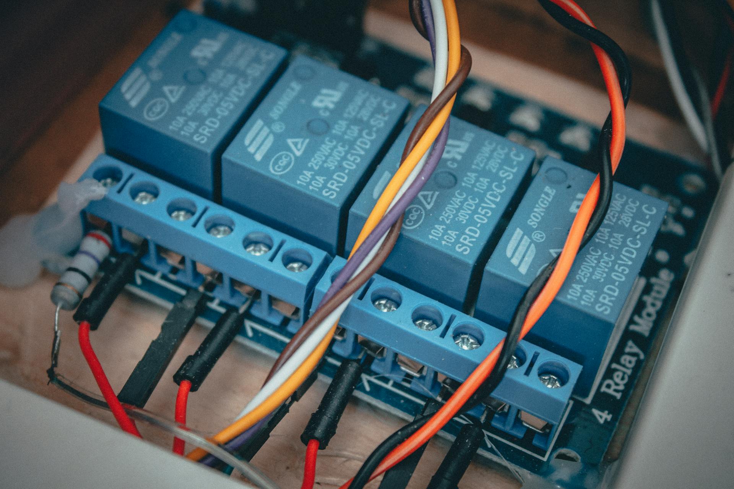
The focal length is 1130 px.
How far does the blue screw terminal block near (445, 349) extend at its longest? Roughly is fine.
3 cm.

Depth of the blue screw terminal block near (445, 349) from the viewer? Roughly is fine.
11 cm.

